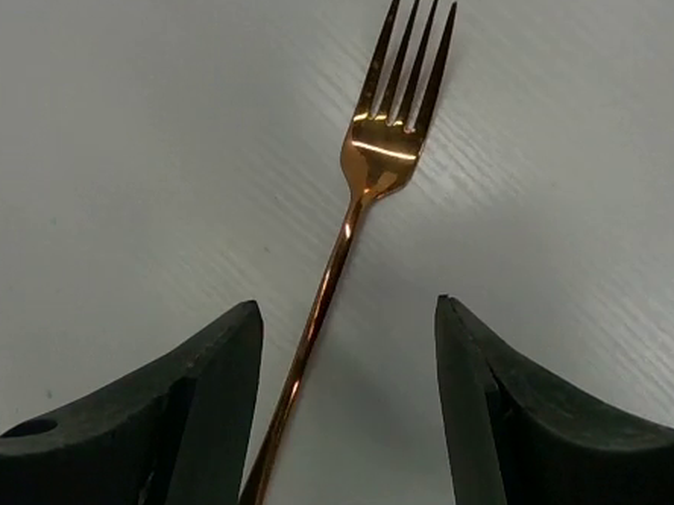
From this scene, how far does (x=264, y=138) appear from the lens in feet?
0.638

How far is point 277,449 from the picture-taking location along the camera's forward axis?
0.196 m

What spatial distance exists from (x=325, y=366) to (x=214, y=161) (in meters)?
0.076

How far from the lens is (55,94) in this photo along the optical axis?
0.209 metres

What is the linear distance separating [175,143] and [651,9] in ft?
0.506

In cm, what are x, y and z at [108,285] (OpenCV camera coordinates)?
(-7.7, 1.1, 20.7)

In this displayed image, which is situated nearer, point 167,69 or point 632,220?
point 632,220

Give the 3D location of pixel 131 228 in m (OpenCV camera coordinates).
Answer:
(-0.069, -0.008, 0.205)

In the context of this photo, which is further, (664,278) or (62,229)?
(62,229)

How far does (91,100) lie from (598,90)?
0.165 meters

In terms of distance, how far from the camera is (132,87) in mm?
203

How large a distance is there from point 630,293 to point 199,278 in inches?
5.30

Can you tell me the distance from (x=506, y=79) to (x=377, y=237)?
63mm

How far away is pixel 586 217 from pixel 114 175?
6.04 inches

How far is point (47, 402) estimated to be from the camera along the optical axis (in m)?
0.213

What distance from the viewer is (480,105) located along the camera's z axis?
7.11 inches

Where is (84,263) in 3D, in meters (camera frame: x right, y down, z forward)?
(-0.086, 0.003, 0.208)

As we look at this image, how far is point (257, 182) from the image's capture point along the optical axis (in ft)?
0.641

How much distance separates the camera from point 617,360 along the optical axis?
0.573 ft

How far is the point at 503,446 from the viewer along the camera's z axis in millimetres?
72
